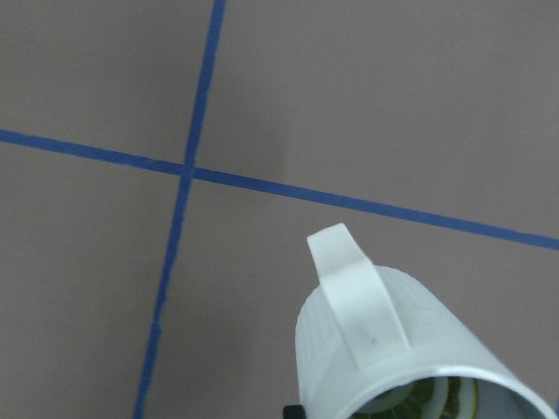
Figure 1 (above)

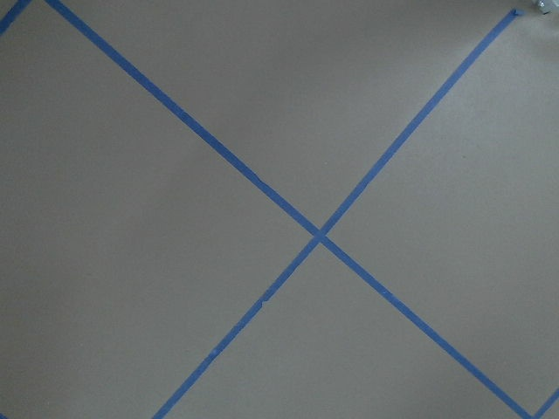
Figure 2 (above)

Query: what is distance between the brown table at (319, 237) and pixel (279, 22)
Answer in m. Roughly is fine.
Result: 0.24 metres
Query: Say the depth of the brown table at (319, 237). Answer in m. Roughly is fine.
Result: 0.48 metres
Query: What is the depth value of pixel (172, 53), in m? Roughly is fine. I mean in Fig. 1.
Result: 0.33 metres
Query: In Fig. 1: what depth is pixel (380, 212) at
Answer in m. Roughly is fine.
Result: 0.35 metres
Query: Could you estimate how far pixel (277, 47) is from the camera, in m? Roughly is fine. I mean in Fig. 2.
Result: 0.45 metres
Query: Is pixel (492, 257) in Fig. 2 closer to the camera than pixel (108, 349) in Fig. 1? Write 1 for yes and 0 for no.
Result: 0
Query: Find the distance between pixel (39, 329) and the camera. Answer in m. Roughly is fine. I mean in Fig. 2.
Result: 0.45 metres
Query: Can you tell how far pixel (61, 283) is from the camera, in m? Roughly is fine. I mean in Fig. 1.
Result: 0.35 metres
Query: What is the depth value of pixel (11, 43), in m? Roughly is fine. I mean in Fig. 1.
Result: 0.32 metres
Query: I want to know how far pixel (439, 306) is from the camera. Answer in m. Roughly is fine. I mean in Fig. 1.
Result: 0.19 metres
